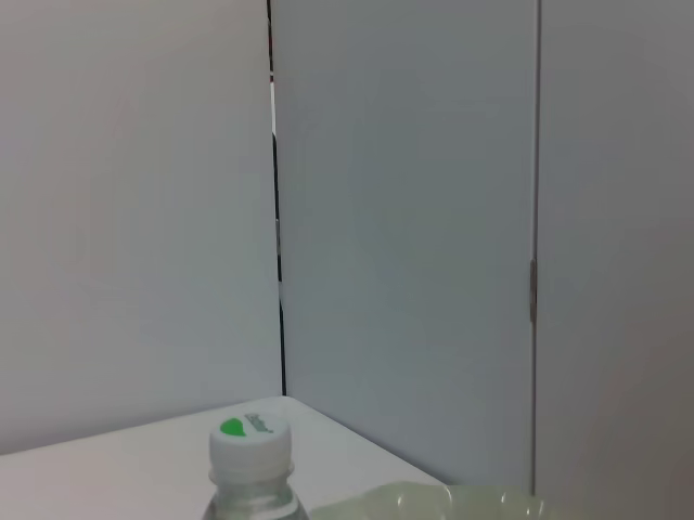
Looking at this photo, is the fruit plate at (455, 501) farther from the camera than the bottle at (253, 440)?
yep
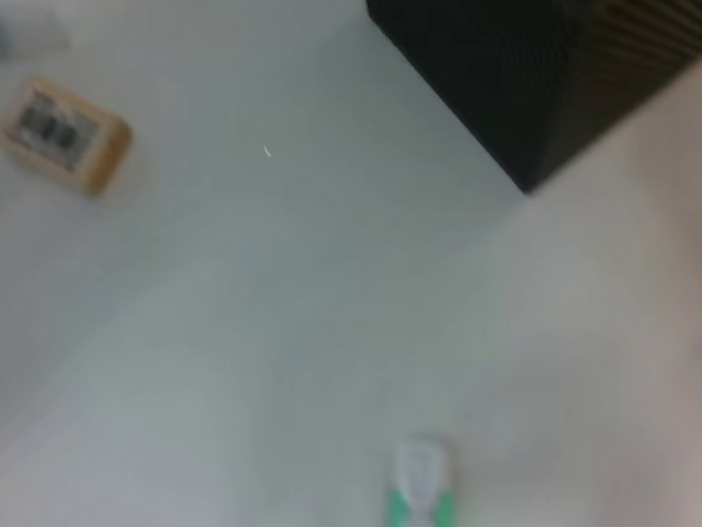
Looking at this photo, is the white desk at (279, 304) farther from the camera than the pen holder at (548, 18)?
yep
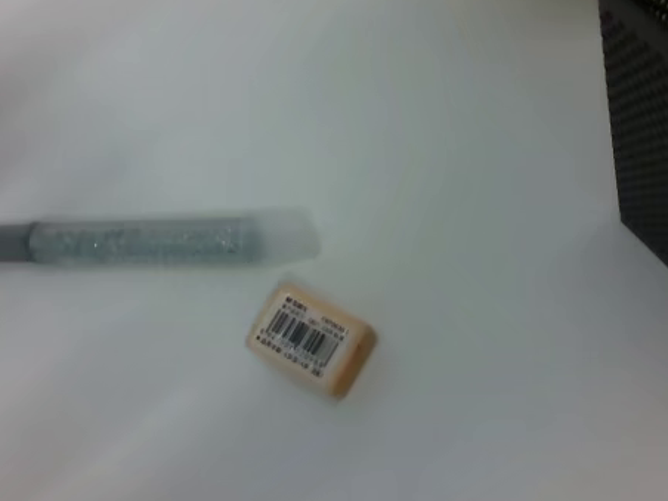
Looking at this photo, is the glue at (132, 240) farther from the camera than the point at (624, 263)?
yep
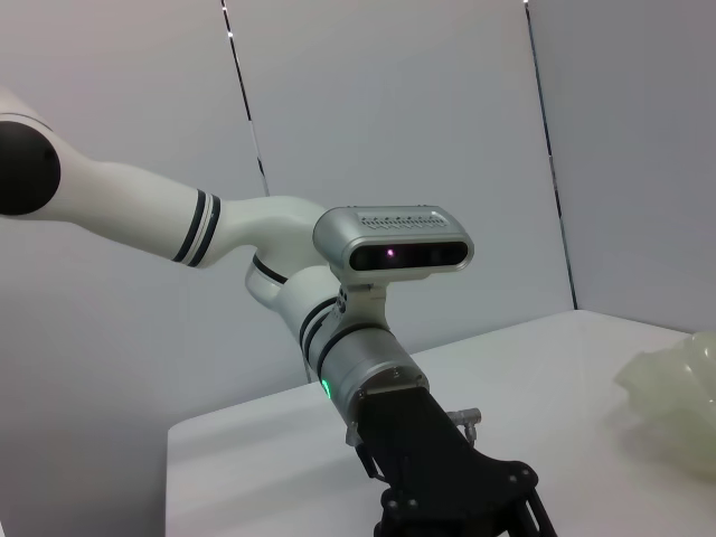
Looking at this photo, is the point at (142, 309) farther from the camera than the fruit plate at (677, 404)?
yep
